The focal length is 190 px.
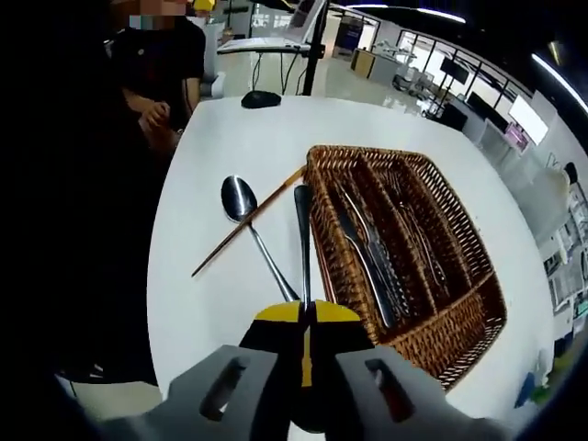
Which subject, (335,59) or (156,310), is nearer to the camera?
(156,310)

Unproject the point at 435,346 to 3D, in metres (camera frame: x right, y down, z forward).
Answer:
(0.169, 0.172, 0.164)

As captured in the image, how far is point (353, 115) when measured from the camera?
466mm

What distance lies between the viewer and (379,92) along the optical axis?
135.58 inches

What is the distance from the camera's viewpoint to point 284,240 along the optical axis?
229mm

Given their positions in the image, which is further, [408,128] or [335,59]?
[335,59]

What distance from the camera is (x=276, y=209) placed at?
25.2 cm

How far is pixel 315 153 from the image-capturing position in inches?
10.50

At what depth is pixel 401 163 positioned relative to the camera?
29.8cm

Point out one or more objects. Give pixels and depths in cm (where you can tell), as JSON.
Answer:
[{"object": "wicker tray", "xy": [459, 331]}, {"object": "white worktop", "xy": [230, 138], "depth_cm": 33.0}, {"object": "thin wooden stick", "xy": [241, 227], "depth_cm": 22.5}, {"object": "utensil", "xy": [303, 248]}, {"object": "spoon", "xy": [241, 207], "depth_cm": 23.2}]

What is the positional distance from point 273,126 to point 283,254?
0.922ft

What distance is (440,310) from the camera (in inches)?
6.40

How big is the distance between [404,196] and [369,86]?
14.766 ft

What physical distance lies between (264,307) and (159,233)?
0.545 ft

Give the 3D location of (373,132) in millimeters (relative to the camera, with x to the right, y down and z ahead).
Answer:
(168, -200, 425)

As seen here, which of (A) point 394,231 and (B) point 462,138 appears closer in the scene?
(A) point 394,231

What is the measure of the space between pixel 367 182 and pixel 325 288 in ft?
0.522

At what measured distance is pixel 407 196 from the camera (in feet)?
0.962
